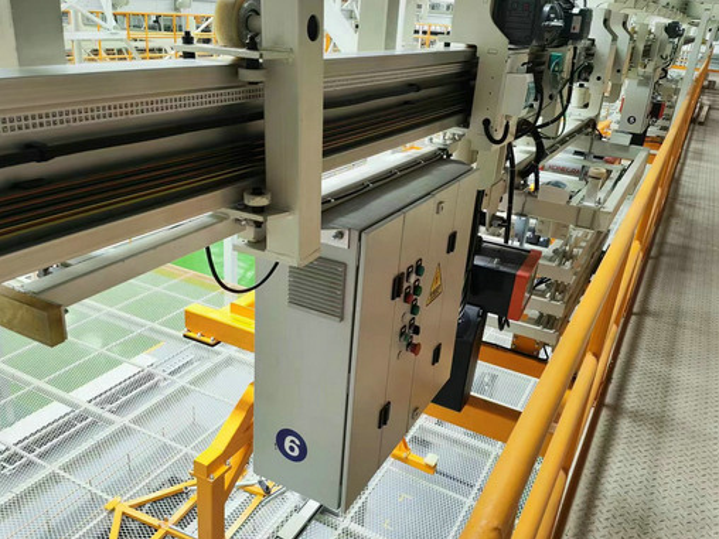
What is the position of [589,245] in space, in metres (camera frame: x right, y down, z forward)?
(2.02, -0.21, 5.33)

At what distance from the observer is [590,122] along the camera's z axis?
7.32 m

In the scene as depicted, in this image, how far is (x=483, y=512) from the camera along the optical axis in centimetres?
102

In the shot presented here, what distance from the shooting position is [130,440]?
7924mm

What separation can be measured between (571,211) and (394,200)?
9.16 ft

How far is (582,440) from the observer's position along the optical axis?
2584 millimetres

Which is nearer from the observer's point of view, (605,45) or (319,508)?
(605,45)

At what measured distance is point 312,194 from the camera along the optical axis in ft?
5.86

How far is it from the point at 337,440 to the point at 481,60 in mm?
1990

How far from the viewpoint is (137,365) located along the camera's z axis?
929cm

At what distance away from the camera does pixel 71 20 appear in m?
8.36

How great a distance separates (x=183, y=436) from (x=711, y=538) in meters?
7.02

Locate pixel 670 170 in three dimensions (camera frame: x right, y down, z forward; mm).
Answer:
(3215, -1025, 6286)

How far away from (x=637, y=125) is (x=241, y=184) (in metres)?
8.75

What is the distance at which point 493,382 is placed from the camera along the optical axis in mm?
8839

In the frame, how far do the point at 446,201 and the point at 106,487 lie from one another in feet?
20.6

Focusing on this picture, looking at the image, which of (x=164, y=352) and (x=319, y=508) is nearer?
(x=319, y=508)

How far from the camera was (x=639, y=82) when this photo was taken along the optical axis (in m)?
8.91

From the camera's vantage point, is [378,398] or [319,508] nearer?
[378,398]

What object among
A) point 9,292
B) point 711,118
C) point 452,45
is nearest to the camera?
point 9,292

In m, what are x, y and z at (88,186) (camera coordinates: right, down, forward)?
(-0.59, -0.18, 1.34)

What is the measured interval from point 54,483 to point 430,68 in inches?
271

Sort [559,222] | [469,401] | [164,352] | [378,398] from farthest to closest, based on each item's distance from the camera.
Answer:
1. [164,352]
2. [559,222]
3. [469,401]
4. [378,398]
